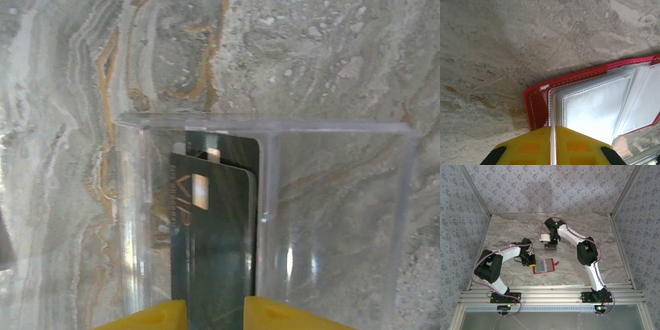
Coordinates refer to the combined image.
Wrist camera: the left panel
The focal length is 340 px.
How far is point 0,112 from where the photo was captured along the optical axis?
0.134m

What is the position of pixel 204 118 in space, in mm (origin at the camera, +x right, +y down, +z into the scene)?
(-6, -18, 139)

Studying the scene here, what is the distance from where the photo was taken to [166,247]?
0.480ft

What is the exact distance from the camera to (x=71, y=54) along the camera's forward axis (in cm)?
13.3

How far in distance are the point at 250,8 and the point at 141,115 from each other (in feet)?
0.194

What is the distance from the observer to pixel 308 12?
0.449 ft

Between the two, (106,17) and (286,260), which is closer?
(106,17)

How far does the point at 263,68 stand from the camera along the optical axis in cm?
13.9

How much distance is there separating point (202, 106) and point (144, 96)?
0.023 metres

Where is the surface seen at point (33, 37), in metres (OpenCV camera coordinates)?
(-0.071, -0.049, 0.131)

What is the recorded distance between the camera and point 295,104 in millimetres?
142

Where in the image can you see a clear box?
[342, 209]

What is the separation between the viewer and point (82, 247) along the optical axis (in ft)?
0.473

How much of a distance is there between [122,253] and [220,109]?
7.4 centimetres

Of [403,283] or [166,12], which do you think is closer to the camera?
[166,12]

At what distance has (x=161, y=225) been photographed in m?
0.145

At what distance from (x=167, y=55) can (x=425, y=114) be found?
0.359 ft
